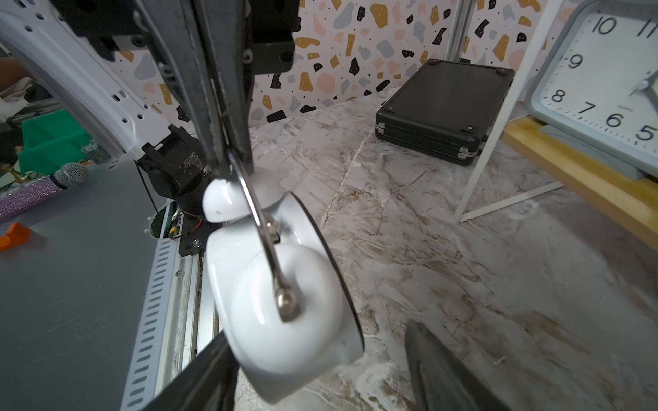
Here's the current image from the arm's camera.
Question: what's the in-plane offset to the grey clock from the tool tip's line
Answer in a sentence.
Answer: Move 24.5cm right and 7.7cm up to align with the grey clock.

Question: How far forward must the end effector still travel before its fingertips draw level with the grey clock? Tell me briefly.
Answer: 17.0cm or so.

